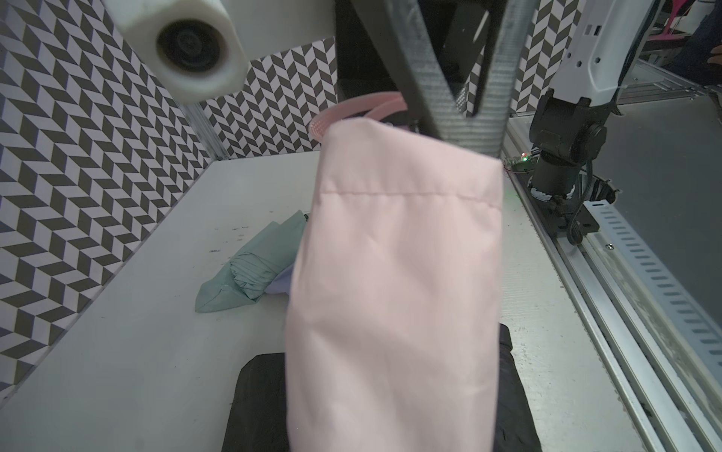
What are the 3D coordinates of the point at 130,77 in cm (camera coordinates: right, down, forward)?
(-50.1, -30.5, 51.0)

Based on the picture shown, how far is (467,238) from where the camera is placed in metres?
0.053

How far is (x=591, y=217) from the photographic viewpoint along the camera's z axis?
1.198 feet

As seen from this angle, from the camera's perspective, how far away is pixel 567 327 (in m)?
0.283

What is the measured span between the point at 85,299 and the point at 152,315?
0.160 meters

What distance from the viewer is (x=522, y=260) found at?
34.2cm

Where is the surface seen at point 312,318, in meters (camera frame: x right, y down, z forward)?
(-0.013, 0.014, 0.048)

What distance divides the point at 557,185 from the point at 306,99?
558mm

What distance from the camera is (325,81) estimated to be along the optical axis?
59.0 cm

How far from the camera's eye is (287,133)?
0.671 meters

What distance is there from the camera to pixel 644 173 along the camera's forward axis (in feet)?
1.362

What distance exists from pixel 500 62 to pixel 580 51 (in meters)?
0.330

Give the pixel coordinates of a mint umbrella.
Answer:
[251,274]

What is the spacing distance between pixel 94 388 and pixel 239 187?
0.349 meters

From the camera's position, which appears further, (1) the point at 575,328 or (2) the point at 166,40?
(1) the point at 575,328

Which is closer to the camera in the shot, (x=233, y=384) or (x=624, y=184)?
(x=233, y=384)

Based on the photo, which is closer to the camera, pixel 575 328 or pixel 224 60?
pixel 224 60

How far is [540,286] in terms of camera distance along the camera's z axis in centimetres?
31.7
